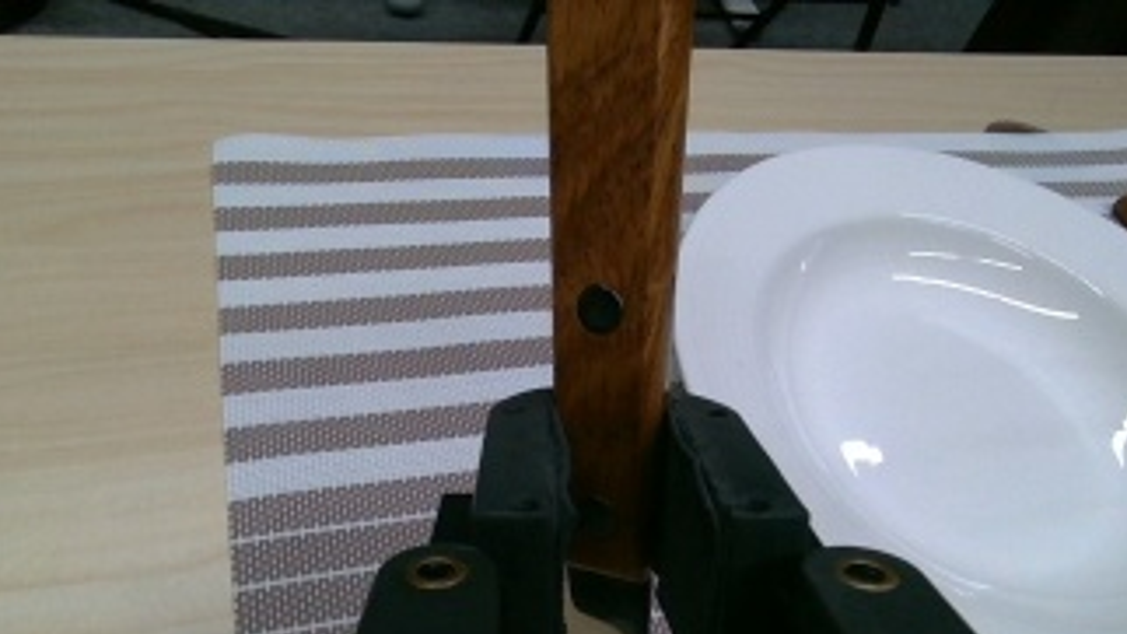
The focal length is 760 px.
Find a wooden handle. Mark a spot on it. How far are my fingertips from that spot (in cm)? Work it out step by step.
Where the fingertips would meet: pixel (610, 471), depth ≈ 11.4 cm
Wooden handle: pixel (621, 190), depth ≈ 8.1 cm
Forward = object depth - fingertip depth = 8.1 - 11.4 = -3.3 cm
Right of the fingertips ≈ -0.2 cm
Down from the fingertips ≈ -3.2 cm
Straight-line distance = √(forward² + right² + down²) = √((-3.3)² + (-0.2)² + (-3.2)²) = 4.6 cm
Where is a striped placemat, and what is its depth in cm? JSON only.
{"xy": [383, 285], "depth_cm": 24.9}
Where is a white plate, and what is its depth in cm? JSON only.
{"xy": [1006, 394], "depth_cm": 25.5}
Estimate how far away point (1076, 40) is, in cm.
128.8
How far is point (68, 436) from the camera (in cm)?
20.2
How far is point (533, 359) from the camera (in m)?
0.241
